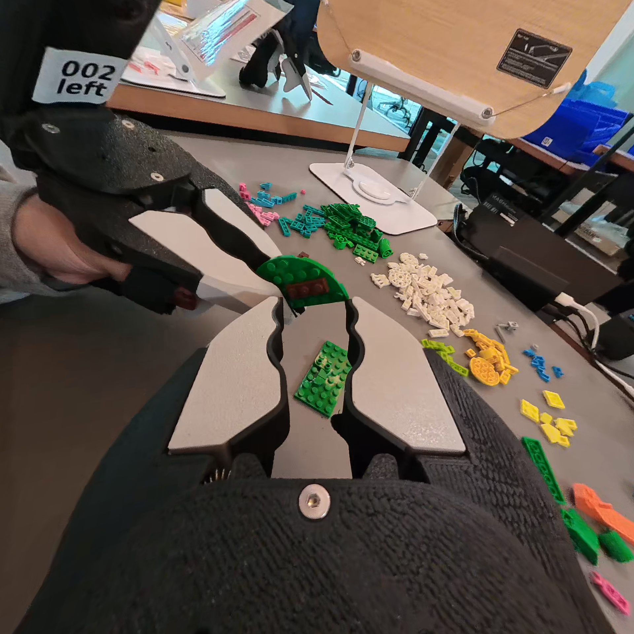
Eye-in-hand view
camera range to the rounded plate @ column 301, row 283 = 5.7 in
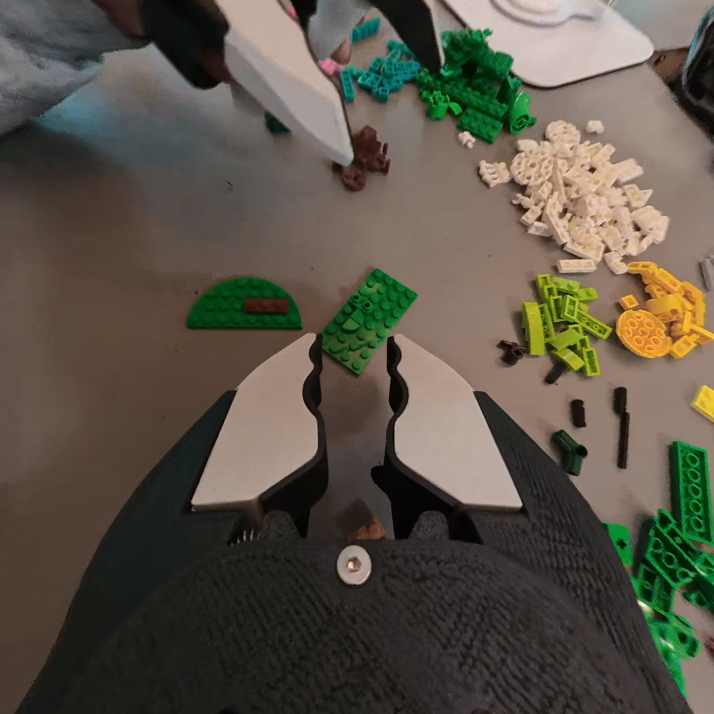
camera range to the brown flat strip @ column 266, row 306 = 6.7 in
